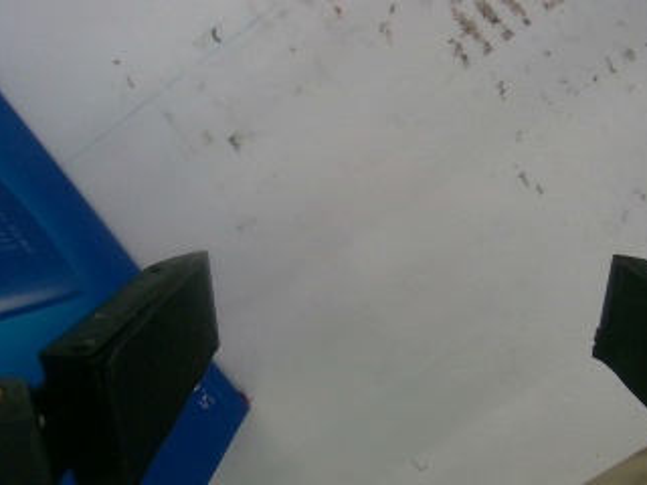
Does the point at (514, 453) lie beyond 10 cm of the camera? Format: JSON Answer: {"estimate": true}
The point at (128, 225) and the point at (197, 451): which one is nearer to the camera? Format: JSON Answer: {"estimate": "point at (197, 451)"}
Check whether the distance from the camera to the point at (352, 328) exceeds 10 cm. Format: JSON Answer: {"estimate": true}
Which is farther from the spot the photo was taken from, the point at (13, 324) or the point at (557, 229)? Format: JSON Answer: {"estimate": "point at (557, 229)"}
